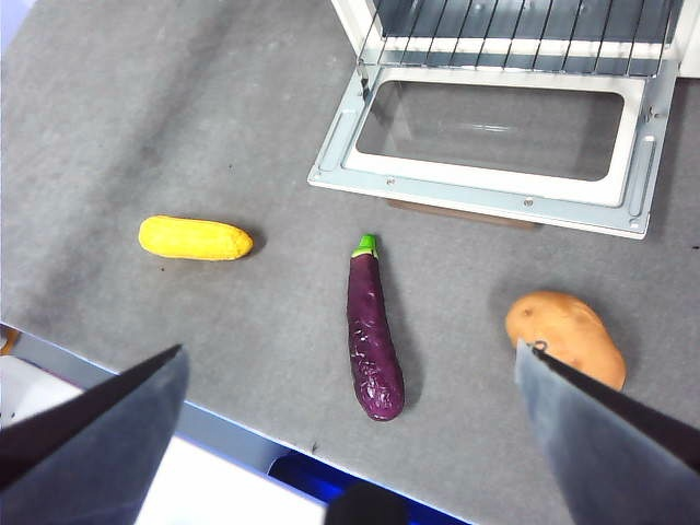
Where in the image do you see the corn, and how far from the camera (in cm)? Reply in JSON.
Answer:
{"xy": [195, 236], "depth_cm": 49.5}

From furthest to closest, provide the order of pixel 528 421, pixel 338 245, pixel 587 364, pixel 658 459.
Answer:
pixel 338 245, pixel 528 421, pixel 587 364, pixel 658 459

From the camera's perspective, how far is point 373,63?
20.52 inches

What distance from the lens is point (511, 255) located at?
0.432 meters

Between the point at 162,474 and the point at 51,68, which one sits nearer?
the point at 162,474

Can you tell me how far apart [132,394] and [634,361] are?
0.374 meters

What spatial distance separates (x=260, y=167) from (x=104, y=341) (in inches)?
10.01

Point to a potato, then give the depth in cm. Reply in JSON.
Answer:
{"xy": [566, 338], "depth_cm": 34.1}

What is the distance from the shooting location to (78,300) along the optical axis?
22.42 inches

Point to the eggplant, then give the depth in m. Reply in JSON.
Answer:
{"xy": [372, 329], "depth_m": 0.407}

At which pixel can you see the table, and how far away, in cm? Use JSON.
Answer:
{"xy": [220, 131], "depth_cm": 59.4}

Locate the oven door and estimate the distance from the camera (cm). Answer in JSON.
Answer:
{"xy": [492, 143], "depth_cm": 47.8}

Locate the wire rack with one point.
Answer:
(525, 26)

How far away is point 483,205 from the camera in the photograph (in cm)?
41.9

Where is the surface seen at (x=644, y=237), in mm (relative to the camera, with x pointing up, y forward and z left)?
(19, 403, -233)

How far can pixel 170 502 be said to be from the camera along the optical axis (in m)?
0.450

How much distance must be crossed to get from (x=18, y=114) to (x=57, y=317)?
36.7cm

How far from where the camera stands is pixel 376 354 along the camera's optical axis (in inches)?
15.59

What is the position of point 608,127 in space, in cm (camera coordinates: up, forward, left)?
(12.1, 44.8, -22.6)

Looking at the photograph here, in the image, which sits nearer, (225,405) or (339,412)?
(339,412)

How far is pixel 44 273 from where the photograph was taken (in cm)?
60.1

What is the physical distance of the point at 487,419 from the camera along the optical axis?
0.390 meters

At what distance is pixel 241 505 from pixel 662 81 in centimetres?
50.8
